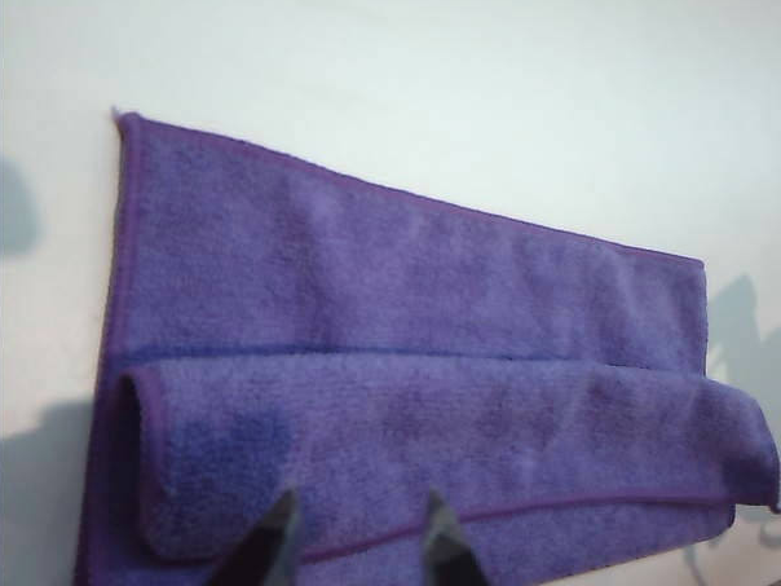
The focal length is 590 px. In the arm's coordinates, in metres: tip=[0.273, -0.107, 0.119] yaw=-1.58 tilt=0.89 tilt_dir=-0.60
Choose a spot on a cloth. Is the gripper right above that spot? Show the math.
Cloth: pixel (329, 334)
Spot straight below the gripper: (229, 464)
Offset right in the picture ≈ 0.038 m
Offset up in the picture ≈ 0.037 m
Picture right, in the arm's axes = (cos(yaw), sin(yaw)) = (cos(-1.58), sin(-1.58)) = (-0.009, -1.000)
Picture up, in the arm's axes = (-sin(yaw), cos(yaw)) = (1.000, -0.009)
Move = offset right · picture right + offset up · picture up = 0.038 · (-0.009, -1.000) + 0.037 · (1.000, -0.009) = (0.037, -0.038) m
Goal = tip + move = (0.273, -0.107) + (0.037, -0.038) = (0.310, -0.145) m
Distance to move = √(0.037² + (-0.038)²) = 0.053 m
Lined up (within 0.02 m)? 0.053 ≥ 0.02, so no
